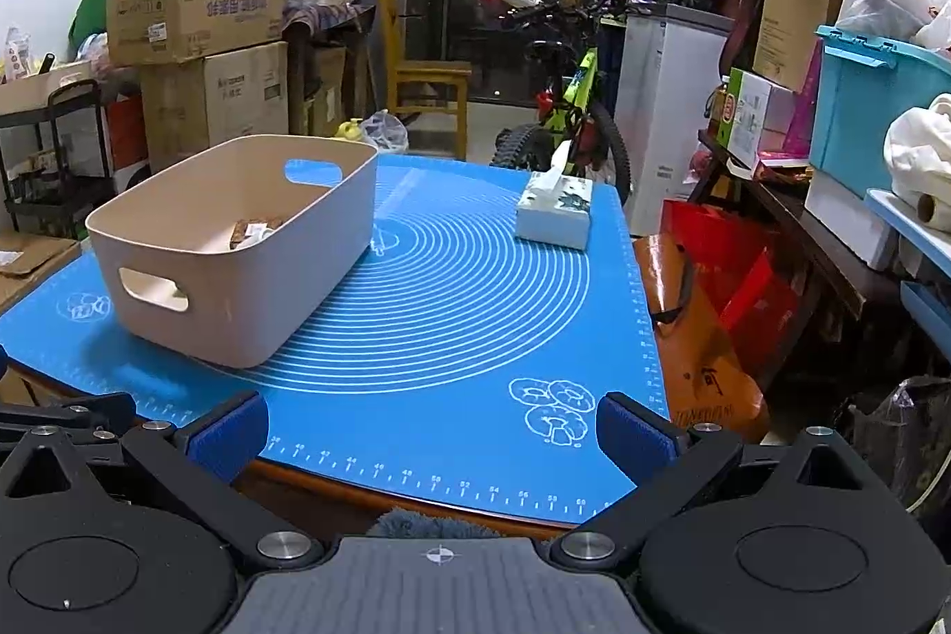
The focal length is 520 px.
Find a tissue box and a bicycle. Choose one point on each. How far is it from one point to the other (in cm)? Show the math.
Tissue box: at (555, 218), depth ≈ 62.9 cm
Bicycle: at (575, 116), depth ≈ 128.9 cm
Difference in the image plane ≈ 41.5 cm
Depth difference = 128.9 - 62.9 = 66.0 cm
Straight-line distance = √(difference in the image plane² + depth difference²) = √(41.5² + 66.0²) = 78.0 cm
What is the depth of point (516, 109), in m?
3.391
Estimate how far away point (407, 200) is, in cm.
75.2
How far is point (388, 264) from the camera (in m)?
0.586
